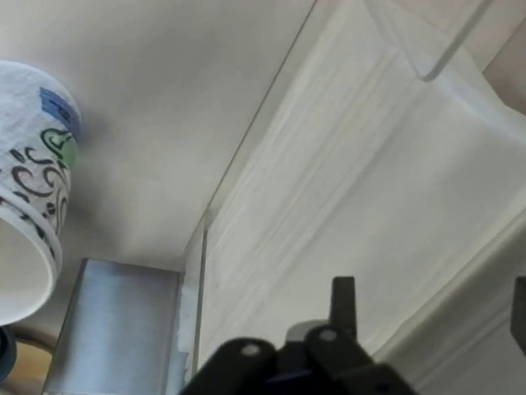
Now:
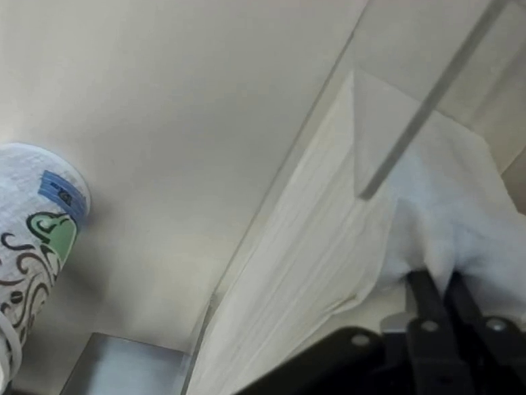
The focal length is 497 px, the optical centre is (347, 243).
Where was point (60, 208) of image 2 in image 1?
[63, 125]
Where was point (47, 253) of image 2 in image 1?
[63, 168]
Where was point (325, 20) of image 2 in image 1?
out of view
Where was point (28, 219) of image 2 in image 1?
[41, 134]
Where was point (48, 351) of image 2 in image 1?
hidden
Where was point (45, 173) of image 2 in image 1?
[42, 90]
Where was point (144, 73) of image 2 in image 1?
out of view
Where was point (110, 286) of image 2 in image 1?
[102, 210]
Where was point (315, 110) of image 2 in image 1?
[311, 20]
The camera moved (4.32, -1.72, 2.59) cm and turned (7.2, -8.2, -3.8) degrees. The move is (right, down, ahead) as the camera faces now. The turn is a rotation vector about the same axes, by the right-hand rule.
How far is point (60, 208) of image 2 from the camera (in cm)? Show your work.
In image 1: (63, 125)
Lens distortion: small
With the camera's turn undone = (63, 125) rotated by (-7.2, 8.2, 3.8) degrees = (161, 180)
Disparity in x = 161 − 60 = 101 px
Pixels from centre = 161 − 347 = -186 px
Depth = (focal length × move right − pixels from centre × move ahead) ÷ disparity = (497 × 4.32 − (-186) × 2.59) ÷ 101 = (2147.04 − (-481.74)) ÷ 101 = 2628.78 ÷ 101 = 26.0 cm
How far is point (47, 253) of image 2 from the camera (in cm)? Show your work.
In image 1: (63, 168)
Lens distortion: small
With the camera's turn undone = (63, 168) rotated by (-7.2, 8.2, 3.8) degrees = (157, 219)
Disparity in x = 157 − 47 = 110 px
Pixels from centre = 157 − 347 = -190 px
Depth = (focal length × move right − pixels from centre × move ahead) ÷ disparity = (497 × 4.32 − (-190) × 2.59) ÷ 110 = (2147.04 − (-492.1)) ÷ 110 = 2639.14 ÷ 110 = 24.0 cm
